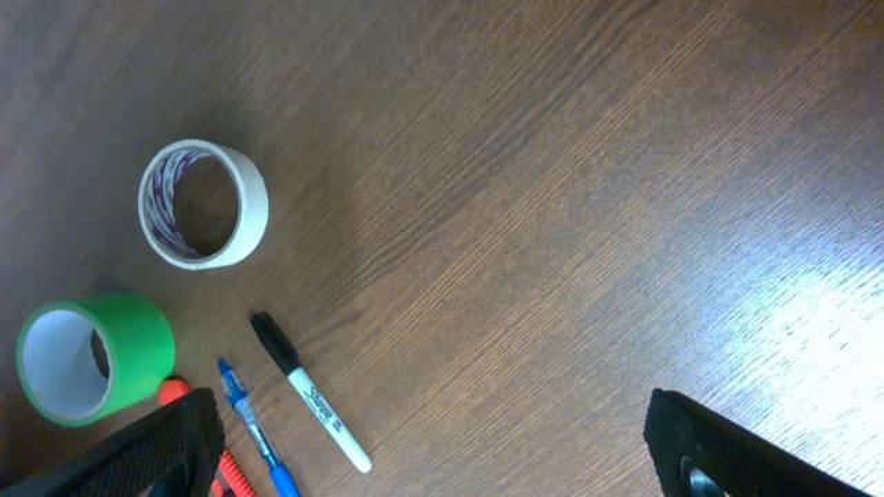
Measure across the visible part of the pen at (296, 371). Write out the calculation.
True size ≈ 13.8 cm
Edge pixels: (254, 313), (368, 469)
Size in the image = √((368 − 254)² + (469 − 313)²) = 193 px
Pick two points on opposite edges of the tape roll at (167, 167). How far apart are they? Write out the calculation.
True size ≈ 9.5 cm
Edge pixels: (138, 205), (267, 205)
Size in the image = 267 − 138 = 129 px
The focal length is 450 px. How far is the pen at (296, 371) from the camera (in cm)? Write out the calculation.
Depth = focal length × true size / size in the image = 450 × 13.8 / 193 = 32.2 cm
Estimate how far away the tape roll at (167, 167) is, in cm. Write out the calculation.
Depth = focal length × true size / size in the image = 450 × 9.5 / 129 = 33.1 cm
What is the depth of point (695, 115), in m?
0.259
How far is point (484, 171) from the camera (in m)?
0.289
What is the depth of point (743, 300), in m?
0.258
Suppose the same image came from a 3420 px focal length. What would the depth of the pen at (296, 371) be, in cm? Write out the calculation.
Depth = focal length × true size / size in the image = 3420 × 13.8 / 193 = 244.5 cm
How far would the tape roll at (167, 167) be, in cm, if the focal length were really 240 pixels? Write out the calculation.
Depth = focal length × true size / size in the image = 240 × 9.5 / 129 = 17.7 cm
